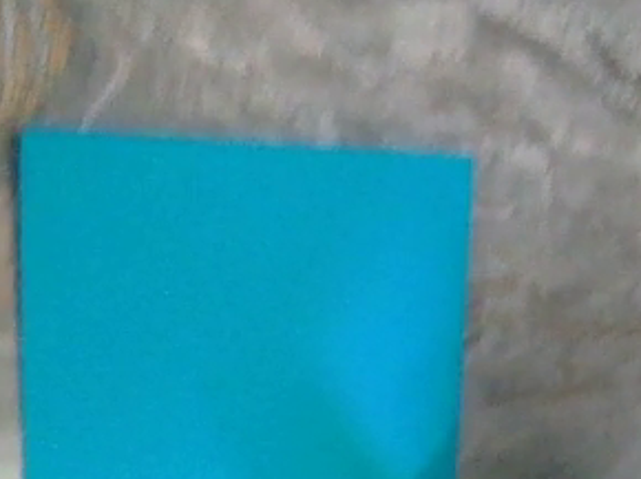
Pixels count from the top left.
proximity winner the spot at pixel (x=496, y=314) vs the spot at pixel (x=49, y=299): spot at pixel (x=49, y=299)
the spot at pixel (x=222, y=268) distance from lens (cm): 17.1
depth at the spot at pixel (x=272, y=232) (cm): 17.6
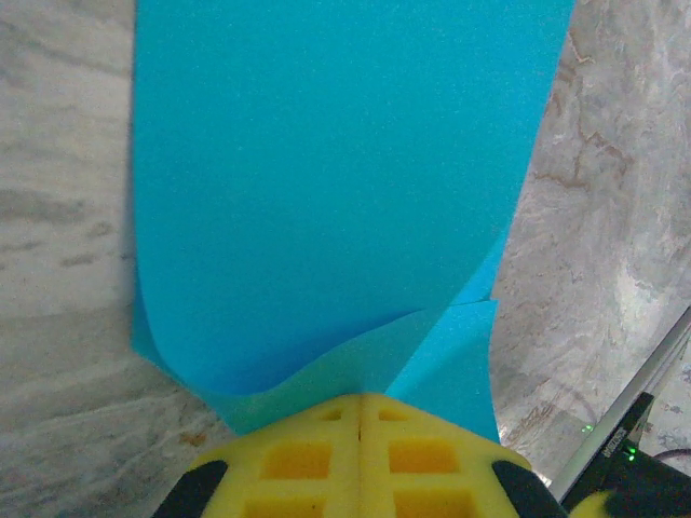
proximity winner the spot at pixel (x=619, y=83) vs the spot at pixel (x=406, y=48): spot at pixel (x=406, y=48)
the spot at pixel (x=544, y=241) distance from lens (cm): 13.9
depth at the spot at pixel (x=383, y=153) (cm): 7.8
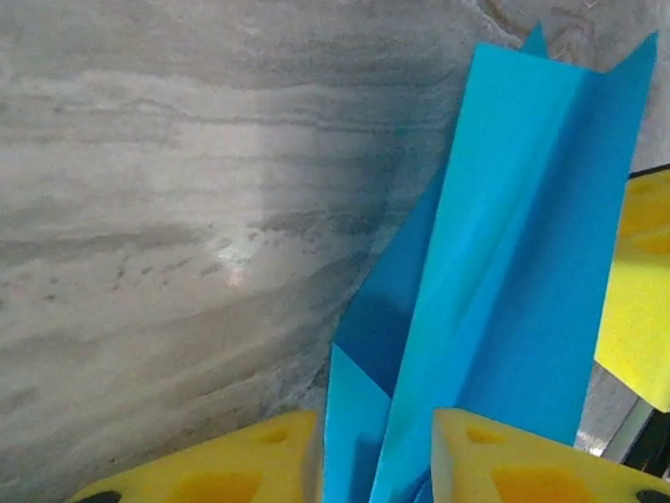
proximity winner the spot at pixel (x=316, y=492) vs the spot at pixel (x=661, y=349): spot at pixel (x=316, y=492)
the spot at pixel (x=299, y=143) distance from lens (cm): 8.6
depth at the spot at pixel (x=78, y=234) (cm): 6.6
